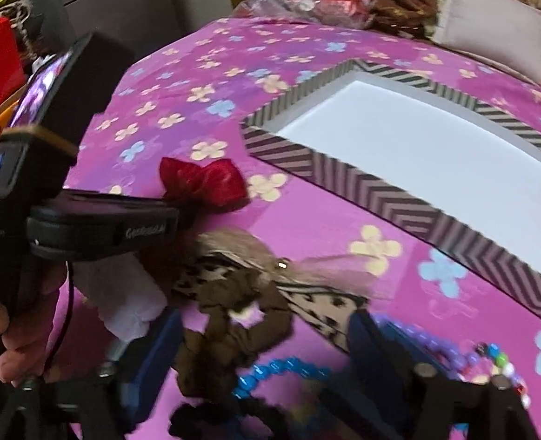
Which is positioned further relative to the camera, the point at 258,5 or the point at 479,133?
the point at 258,5

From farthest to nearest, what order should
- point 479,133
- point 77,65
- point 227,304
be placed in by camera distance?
point 479,133
point 227,304
point 77,65

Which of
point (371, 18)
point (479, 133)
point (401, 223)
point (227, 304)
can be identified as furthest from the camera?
point (371, 18)

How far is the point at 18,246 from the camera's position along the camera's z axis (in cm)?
7.8

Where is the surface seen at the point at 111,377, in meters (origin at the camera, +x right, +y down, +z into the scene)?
(-0.044, 0.043, 0.061)

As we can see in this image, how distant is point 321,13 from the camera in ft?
2.380

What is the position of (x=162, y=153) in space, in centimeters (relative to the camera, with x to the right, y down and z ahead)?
(-12.3, -7.8, 30.6)

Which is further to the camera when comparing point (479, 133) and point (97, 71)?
point (479, 133)

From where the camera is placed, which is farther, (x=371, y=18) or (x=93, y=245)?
(x=371, y=18)

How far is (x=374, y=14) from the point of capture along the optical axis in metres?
0.699

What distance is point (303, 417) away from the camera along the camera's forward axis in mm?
127

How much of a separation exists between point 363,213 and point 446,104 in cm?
22.4

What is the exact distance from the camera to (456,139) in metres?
0.261

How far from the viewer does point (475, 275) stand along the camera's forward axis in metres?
0.165

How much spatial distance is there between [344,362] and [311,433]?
45 mm

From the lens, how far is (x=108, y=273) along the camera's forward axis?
158mm

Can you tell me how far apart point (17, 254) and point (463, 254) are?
0.248 m

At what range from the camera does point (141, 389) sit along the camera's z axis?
63mm

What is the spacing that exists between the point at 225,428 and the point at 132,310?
90mm

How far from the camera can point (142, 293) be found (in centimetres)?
15.8

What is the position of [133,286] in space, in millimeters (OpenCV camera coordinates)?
(-84, 40, 157)

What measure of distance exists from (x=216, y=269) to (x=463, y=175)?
0.237 metres
